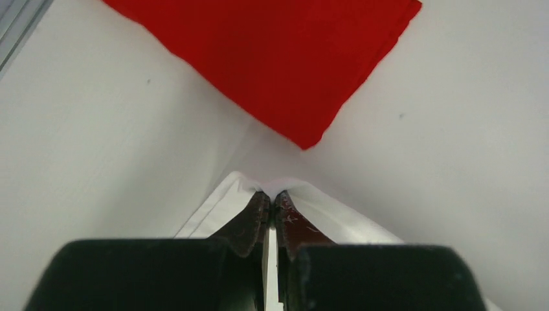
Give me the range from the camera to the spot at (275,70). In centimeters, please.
I'd estimate 23.9 cm.
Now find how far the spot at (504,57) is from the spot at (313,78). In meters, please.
Looks like 0.203 m.
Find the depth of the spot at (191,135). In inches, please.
10.1 in.
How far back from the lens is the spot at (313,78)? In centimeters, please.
That's 24.1 cm.
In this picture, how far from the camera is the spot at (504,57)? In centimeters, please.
27.7 cm.
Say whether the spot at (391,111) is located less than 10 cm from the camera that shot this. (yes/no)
no
